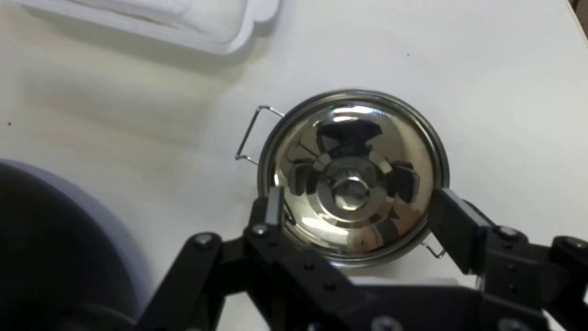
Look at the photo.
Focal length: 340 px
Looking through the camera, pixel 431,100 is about 19.9 cm away.
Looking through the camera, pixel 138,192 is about 23.7 cm away.
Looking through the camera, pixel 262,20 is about 18.9 cm away.
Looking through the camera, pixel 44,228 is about 20.5 cm away.
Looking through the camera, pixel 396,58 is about 19.5 cm away.
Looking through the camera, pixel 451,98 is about 19.8 cm away.
